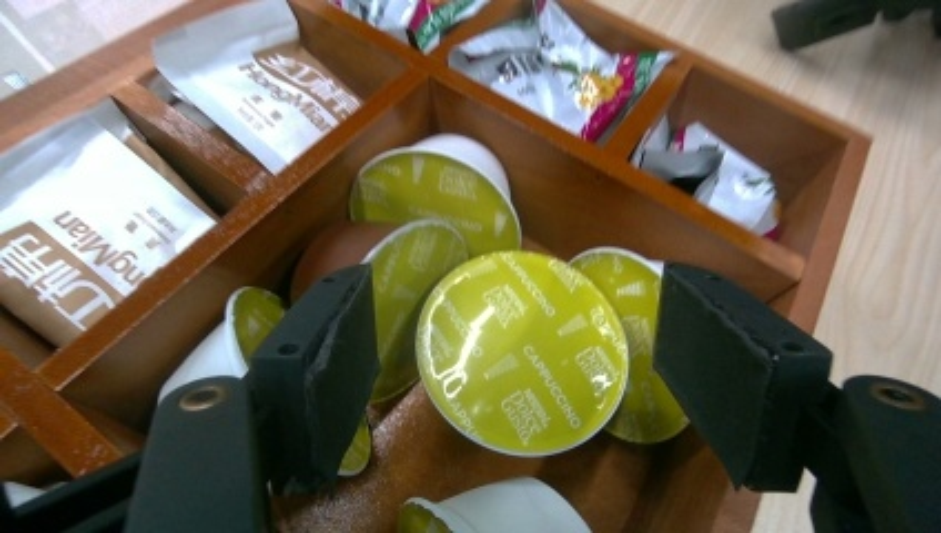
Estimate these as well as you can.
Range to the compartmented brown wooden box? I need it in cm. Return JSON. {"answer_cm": 9.7}
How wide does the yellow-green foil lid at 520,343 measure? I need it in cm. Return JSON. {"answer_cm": 5.3}
